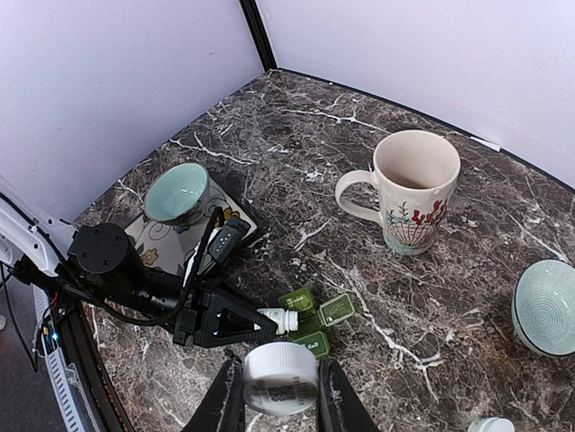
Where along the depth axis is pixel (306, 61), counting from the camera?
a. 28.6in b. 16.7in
a
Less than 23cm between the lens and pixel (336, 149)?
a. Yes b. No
b
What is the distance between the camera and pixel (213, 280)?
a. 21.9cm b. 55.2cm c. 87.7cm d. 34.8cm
d
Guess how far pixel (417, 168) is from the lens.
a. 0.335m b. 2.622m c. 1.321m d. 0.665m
a
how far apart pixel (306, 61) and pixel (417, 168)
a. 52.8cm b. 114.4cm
a
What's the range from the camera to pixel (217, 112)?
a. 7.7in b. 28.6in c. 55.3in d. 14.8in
b
